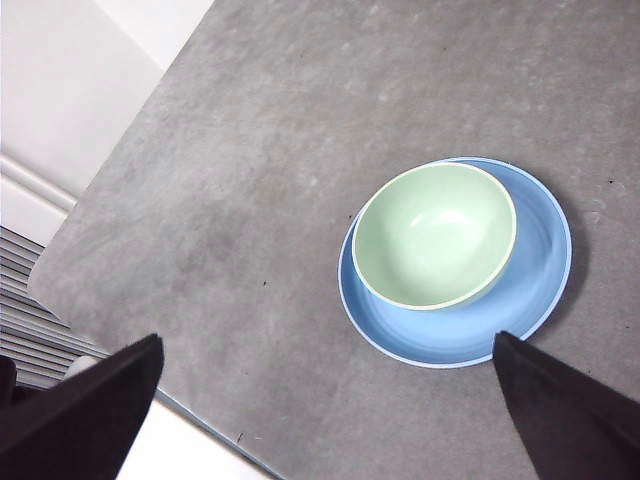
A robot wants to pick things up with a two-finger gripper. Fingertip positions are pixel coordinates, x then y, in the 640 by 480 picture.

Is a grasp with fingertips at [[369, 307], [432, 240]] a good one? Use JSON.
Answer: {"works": true}

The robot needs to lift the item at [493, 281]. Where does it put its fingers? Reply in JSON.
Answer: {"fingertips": [[358, 289], [426, 252]]}

